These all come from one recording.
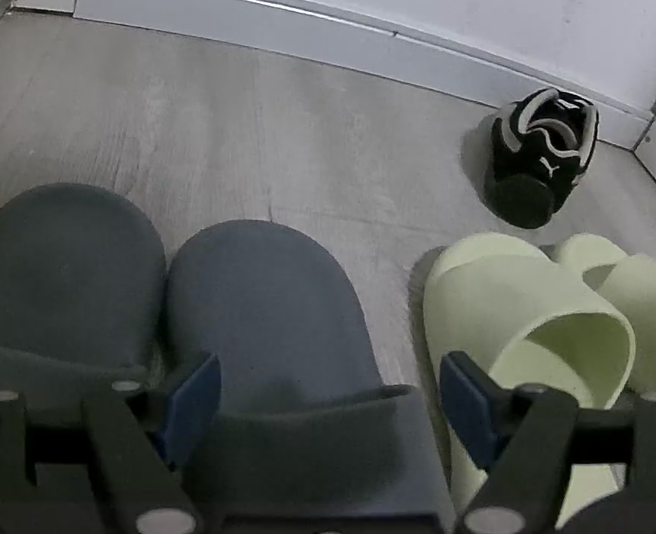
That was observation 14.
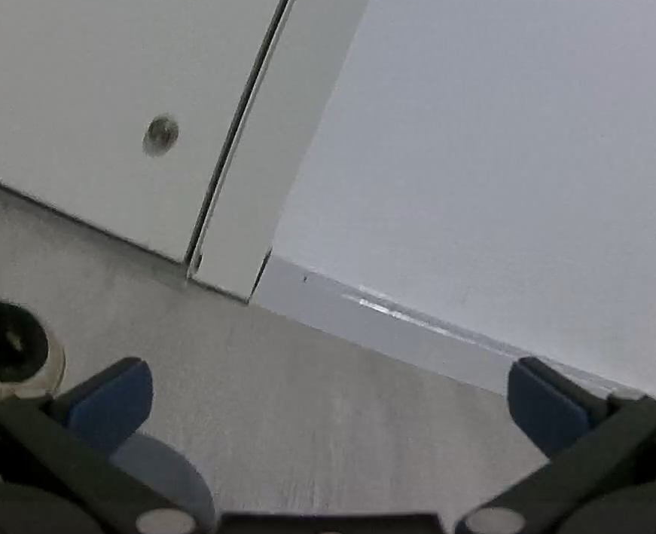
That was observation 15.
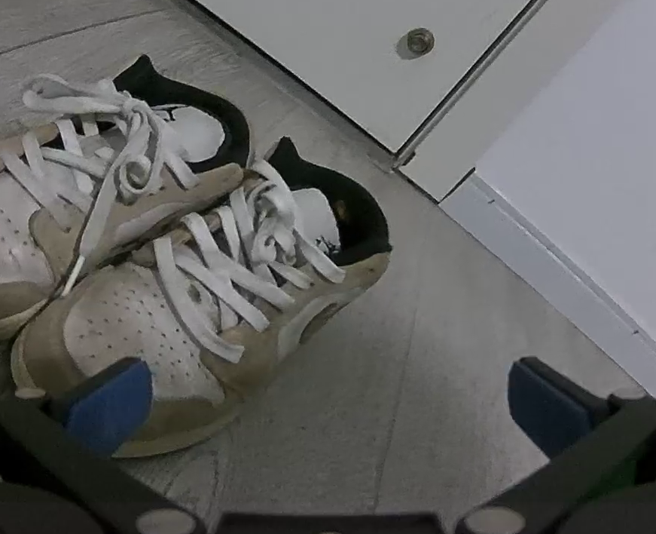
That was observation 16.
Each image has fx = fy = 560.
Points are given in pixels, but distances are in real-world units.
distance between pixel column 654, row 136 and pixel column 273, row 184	53.5cm.
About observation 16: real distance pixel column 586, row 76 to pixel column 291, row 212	47.3cm.
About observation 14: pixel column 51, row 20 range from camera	46.9cm.
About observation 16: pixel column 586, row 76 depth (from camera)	57.6cm.
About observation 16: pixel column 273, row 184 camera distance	28.6cm.
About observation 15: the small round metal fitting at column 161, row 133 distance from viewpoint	55.3cm.
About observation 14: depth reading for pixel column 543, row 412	9.3cm.
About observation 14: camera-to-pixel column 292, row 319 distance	28.1cm.
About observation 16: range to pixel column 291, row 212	28.4cm.
